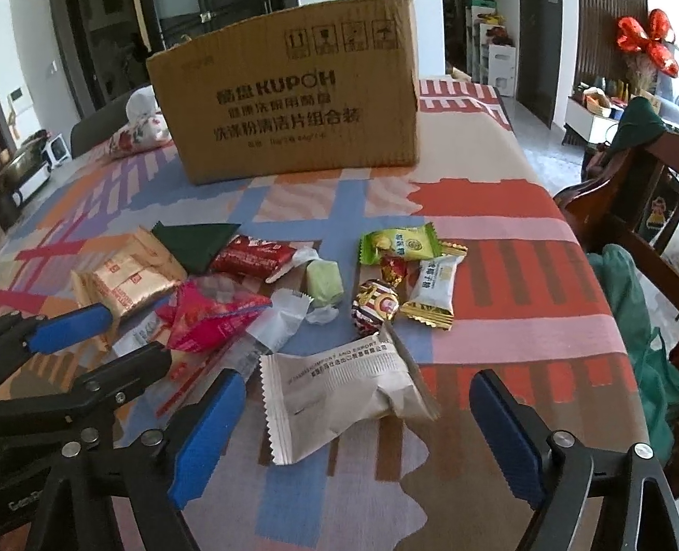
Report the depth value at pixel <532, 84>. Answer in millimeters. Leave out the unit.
2280
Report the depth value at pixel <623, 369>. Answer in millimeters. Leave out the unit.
107
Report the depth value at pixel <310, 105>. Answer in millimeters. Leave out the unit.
227
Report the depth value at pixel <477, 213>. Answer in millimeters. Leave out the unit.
203
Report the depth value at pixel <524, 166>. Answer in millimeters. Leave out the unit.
244
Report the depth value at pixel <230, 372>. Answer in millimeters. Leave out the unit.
104
